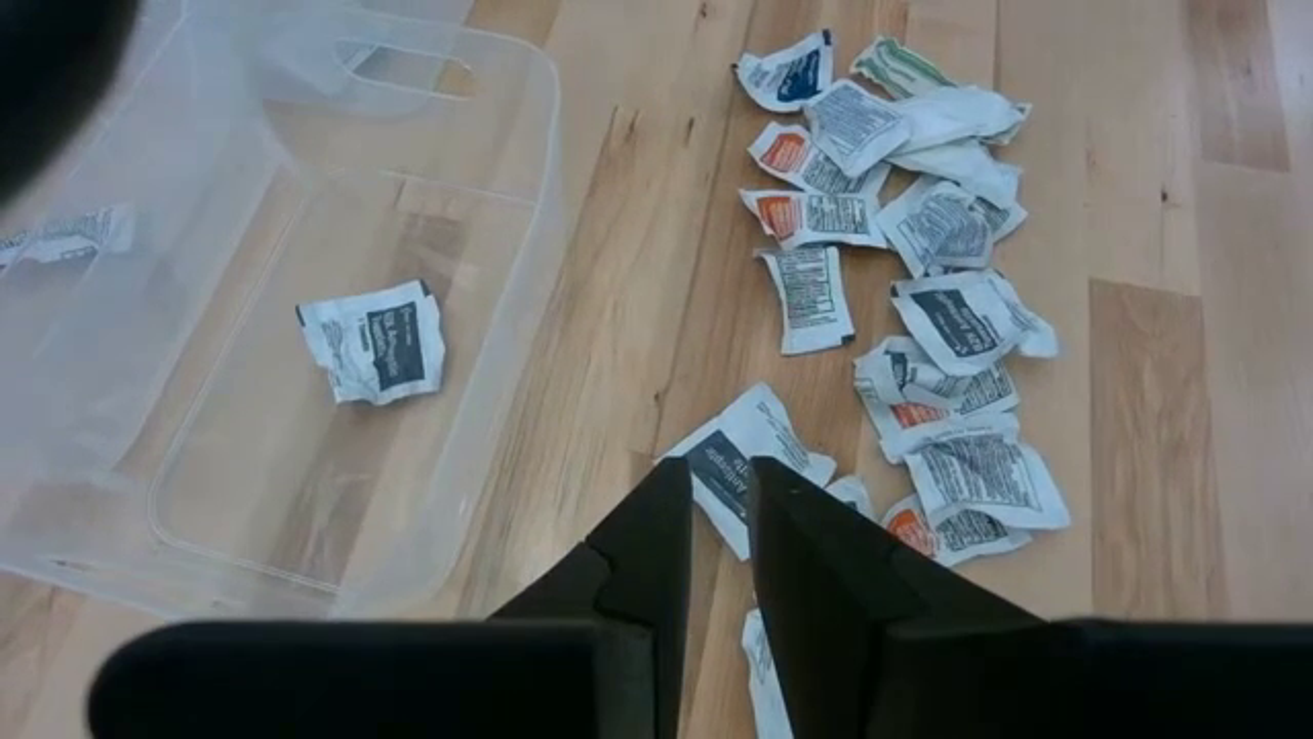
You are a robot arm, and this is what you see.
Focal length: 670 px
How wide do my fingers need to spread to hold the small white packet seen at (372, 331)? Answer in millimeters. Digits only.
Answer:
49
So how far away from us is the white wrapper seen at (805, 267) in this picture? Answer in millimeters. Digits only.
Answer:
276
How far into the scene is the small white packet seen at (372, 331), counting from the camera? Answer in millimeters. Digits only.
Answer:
264
